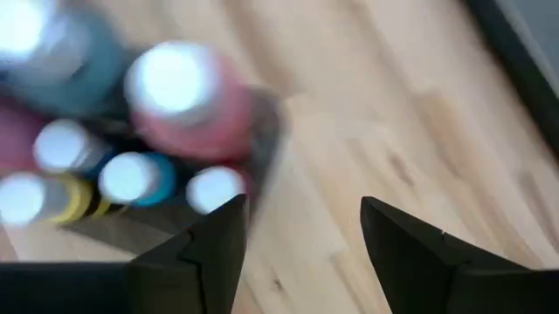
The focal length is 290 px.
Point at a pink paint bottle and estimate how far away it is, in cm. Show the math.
Position in the image: (22, 123)
Edge pixels: (23, 108), (23, 169)
Apparent size = 169 - 108 = 61 px
True size ≈ 3.6 cm
Depth = focal length × true size / apparent size = 290 × 3.6 / 61 = 17.1 cm
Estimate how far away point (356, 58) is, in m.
0.282
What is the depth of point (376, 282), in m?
0.262
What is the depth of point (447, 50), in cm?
28.9
